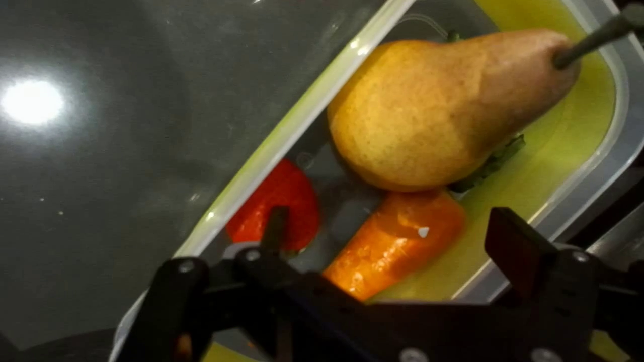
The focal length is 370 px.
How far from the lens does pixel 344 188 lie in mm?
205

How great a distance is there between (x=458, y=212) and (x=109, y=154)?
0.171 m

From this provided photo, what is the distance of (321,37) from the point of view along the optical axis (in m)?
0.181

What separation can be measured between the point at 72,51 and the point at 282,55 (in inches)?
3.73

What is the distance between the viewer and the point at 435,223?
167 mm

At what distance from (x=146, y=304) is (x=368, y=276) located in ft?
0.356

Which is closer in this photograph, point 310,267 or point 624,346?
point 624,346

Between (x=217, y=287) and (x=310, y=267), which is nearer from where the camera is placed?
(x=217, y=287)

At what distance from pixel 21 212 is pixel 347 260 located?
0.546ft

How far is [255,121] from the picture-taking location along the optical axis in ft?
0.620

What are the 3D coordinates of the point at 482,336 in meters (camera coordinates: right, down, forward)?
(0.037, 0.036, 0.085)

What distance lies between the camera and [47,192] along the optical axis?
0.186 metres

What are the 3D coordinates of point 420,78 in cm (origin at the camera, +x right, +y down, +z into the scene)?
(3.4, -3.6, 12.9)

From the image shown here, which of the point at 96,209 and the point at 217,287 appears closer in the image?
the point at 217,287

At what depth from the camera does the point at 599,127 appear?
15.5 cm

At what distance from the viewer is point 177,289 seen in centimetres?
9.7

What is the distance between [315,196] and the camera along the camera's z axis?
0.204 meters
